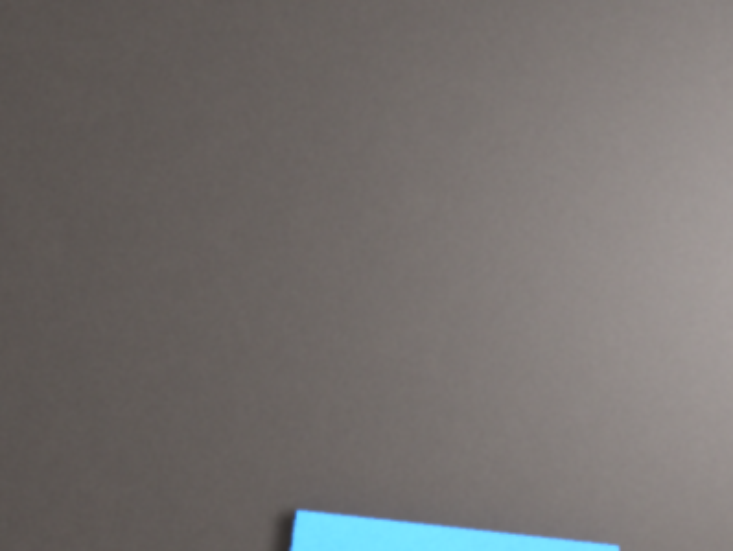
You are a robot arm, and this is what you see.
What is the depth value of the spot at pixel (205, 164)?
about 0.170 m

The spot at pixel (72, 150) is how far from the spot at pixel (306, 352)?
about 0.049 m

How far is the spot at pixel (306, 352) from where the picture was taken?
about 0.167 m

Measure the spot at pixel (400, 293) to the spot at pixel (509, 505), straight line.
about 0.040 m

Compute the depth of the spot at pixel (72, 150) in camera coordinates.
about 0.167 m

Find the distance between the spot at pixel (652, 80) and the camera.
about 0.187 m

How far is the spot at pixel (400, 293) from where the picture was taken?
about 0.171 m

